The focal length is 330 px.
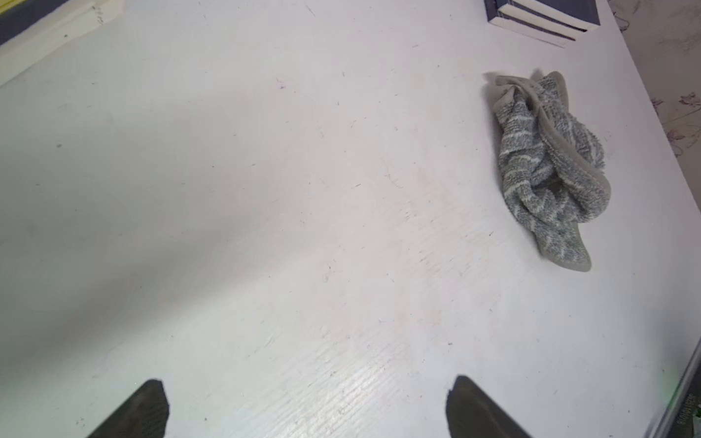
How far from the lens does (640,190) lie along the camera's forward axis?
1.462ft

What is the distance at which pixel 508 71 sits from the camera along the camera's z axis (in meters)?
0.349

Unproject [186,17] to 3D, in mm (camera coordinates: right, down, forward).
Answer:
(-99, -114, 186)

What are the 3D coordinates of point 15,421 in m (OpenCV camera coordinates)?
(-0.139, 0.079, 0.124)

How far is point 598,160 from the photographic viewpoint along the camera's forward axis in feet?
0.980

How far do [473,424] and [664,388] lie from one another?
0.436m

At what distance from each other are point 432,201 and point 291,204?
117mm

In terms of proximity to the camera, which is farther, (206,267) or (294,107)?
(294,107)

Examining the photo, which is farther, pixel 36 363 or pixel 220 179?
pixel 220 179

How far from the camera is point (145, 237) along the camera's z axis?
158mm

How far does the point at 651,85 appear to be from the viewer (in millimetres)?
567

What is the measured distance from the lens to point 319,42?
23.4cm

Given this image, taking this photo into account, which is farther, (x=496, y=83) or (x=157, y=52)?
(x=496, y=83)

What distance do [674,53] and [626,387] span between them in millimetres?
466

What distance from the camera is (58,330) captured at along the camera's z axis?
13.5 centimetres

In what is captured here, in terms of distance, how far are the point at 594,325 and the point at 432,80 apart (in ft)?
0.871

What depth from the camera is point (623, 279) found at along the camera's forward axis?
0.390 meters
